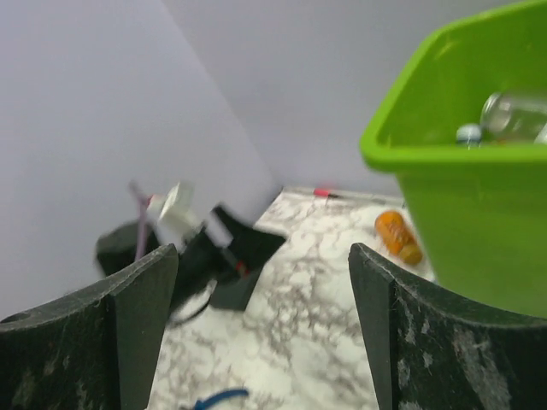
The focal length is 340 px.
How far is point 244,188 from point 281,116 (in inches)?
10.36

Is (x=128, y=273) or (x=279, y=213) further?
(x=279, y=213)

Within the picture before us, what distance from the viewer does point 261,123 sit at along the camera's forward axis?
3.022 feet

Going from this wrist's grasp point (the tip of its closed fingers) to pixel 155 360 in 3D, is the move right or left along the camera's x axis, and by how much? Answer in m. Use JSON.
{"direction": "left", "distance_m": 0.037}

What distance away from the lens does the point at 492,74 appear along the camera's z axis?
452 mm

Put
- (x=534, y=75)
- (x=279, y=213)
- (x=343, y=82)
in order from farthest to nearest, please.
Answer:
(x=279, y=213) → (x=343, y=82) → (x=534, y=75)

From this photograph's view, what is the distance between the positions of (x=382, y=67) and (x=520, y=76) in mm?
217

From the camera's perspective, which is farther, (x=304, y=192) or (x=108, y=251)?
(x=304, y=192)

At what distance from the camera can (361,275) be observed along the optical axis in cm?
12.7

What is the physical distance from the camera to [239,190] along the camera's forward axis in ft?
3.295

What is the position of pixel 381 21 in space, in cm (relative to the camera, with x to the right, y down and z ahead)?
(16.9, -29.8, 53.2)

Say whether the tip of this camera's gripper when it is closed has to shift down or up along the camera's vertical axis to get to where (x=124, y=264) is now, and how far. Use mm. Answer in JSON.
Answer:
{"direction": "down", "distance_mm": 42}

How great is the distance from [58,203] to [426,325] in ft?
2.593

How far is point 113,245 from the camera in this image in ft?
1.169

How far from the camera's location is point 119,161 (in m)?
0.765

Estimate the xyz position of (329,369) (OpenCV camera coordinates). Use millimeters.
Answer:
(92, 279, 573)

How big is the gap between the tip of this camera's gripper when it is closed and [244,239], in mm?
295

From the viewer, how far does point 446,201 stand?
0.314 meters

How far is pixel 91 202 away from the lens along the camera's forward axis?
73.6cm

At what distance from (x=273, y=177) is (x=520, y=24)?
0.760 metres

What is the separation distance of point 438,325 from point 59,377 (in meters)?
0.078

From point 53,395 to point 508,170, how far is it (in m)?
0.290

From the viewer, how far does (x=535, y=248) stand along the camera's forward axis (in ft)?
0.993

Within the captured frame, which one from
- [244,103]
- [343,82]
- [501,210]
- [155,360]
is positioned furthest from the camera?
[244,103]

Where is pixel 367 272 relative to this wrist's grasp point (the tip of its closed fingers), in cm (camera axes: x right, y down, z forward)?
(3.8, 0.3, -3.0)

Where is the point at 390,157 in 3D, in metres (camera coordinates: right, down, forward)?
(0.101, -0.044, 0.296)
